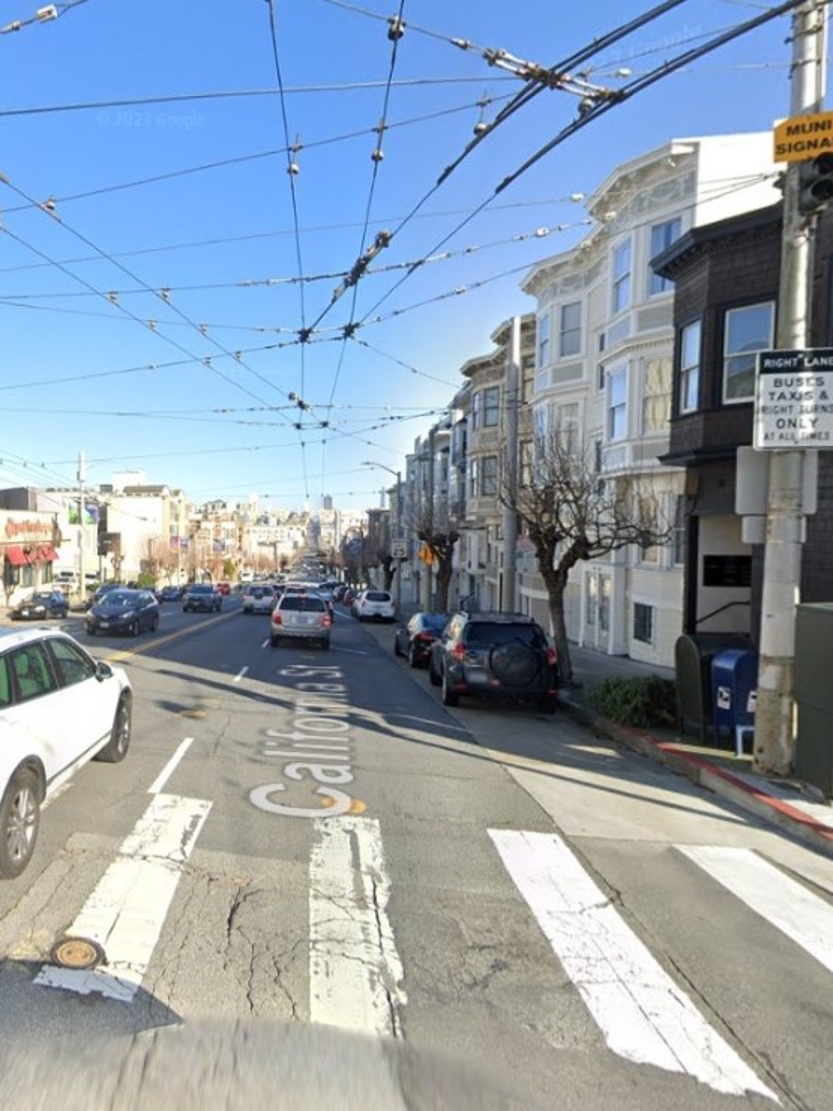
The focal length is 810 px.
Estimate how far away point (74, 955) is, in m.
4.098
